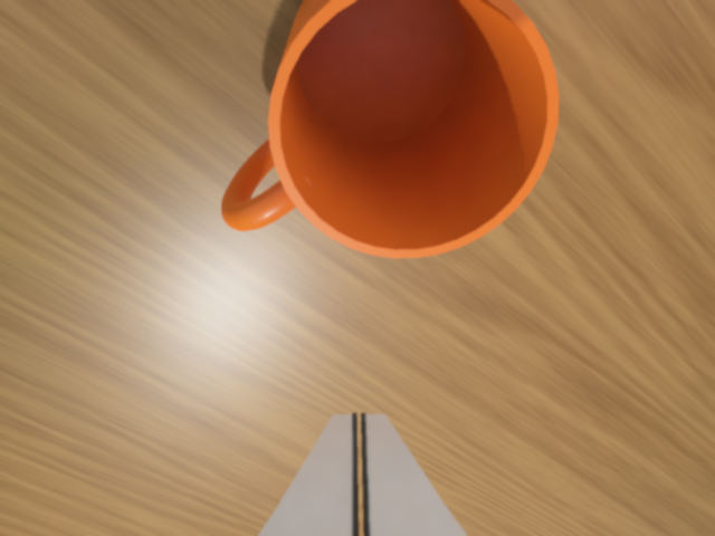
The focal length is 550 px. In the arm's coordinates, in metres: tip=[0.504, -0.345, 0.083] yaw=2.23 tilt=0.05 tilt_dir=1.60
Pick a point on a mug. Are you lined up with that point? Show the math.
Mug: pixel (402, 124)
Where the gripper would land: (338, 154)
Gap right in the picture ~ 0.029 m
Gap up in the picture ~ 0.015 m
Picture right, in the arm's axes = (cos(yaw), sin(yaw)) = (cos(2.23), sin(2.23)) = (-0.612, 0.790)
Picture up, in the arm's axes = (-sin(yaw), cos(yaw)) = (-0.790, -0.612)
Move = gap right * picture right + gap up * picture up = 0.029 * (-0.612, 0.790) + 0.015 * (-0.790, -0.612) = (-0.030, 0.014) m
New position = tip + move = (0.504, -0.345) + (-0.030, 0.014) = (0.474, -0.331) m
Distance to move = sqrt((-0.030)**2 + 0.014**2) = 0.033 m
Lined up (within 0.02 m)? 0.033 >= 0.02, so no
